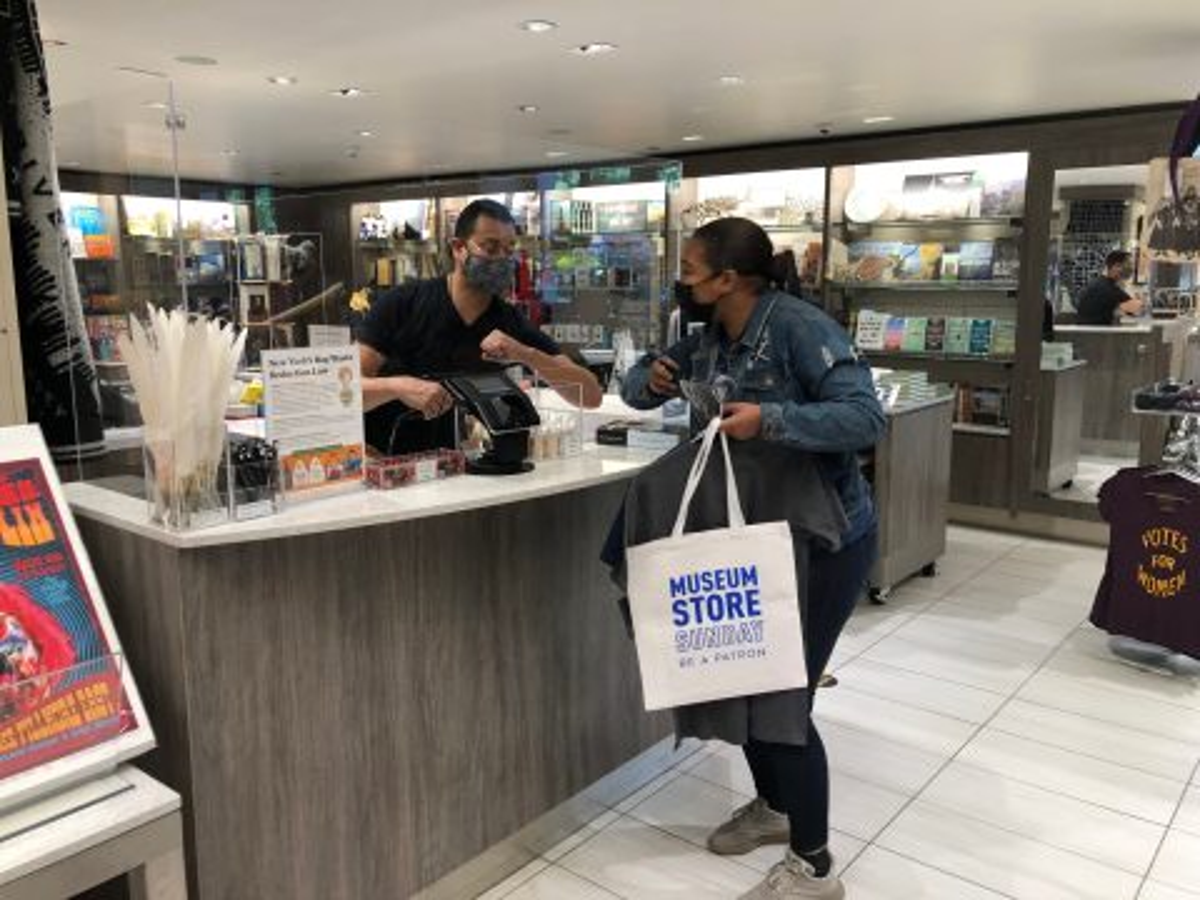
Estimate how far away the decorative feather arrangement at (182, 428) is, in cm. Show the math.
Edges: (186, 311), (154, 518)
Real size ≈ 36.3 cm
Apparent size = √((186 - 154)² + (518 - 311)²) = 209 px
Focal length ≈ 960 px
Depth = focal length · real size / apparent size = 960 · 36.3 / 209 = 166.7 cm
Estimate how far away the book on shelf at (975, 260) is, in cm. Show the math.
Edges: (975, 241), (975, 280)
Real size ≈ 24.2 cm
Apparent size = 280 - 241 = 39 px
Depth = focal length · real size / apparent size = 960 · 24.2 / 39 = 595.7 cm
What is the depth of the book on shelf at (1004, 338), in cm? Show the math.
Edges: (1003, 320), (1002, 356)
Real size ≈ 21.9 cm
Apparent size = √((1003 - 1002)² + (356 - 320)²) = 36 px
Depth = focal length · real size / apparent size = 960 · 21.9 / 36 = 584.0 cm
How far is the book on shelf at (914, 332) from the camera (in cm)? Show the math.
Edges: (913, 316), (913, 352)
Real size ≈ 23.4 cm
Apparent size = 352 - 316 = 36 px
Depth = focal length · real size / apparent size = 960 · 23.4 / 36 = 624.0 cm
